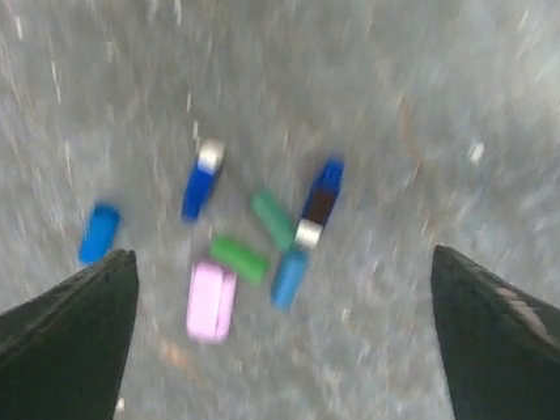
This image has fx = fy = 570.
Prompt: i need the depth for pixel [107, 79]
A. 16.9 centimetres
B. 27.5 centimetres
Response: B.

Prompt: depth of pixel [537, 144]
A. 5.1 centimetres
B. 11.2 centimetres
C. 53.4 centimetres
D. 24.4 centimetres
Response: D.

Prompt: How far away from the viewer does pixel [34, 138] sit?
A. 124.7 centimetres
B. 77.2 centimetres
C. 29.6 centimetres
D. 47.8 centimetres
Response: C.

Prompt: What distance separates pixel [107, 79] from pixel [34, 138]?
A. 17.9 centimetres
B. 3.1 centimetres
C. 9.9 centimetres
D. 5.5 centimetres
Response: D.

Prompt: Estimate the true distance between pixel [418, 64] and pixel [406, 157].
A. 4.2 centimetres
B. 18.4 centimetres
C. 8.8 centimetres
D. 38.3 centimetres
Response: A.

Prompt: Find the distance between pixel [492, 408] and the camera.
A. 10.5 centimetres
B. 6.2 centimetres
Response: A.

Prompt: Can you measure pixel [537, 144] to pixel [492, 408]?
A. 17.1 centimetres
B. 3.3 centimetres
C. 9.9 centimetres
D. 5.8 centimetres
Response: A.

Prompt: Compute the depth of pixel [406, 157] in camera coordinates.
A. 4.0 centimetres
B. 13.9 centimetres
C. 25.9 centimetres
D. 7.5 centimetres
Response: C.

